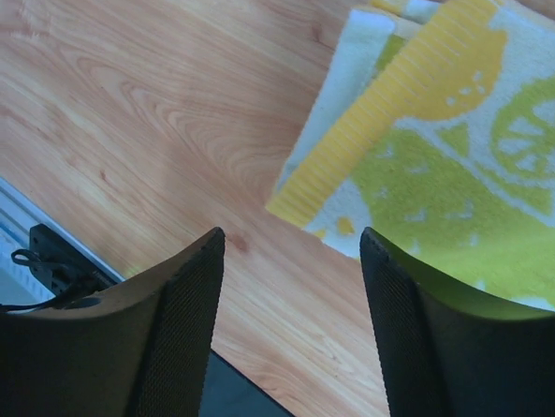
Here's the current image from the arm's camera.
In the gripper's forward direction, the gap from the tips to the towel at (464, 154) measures 0.019 metres.
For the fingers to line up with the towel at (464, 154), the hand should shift 0.066 metres right.
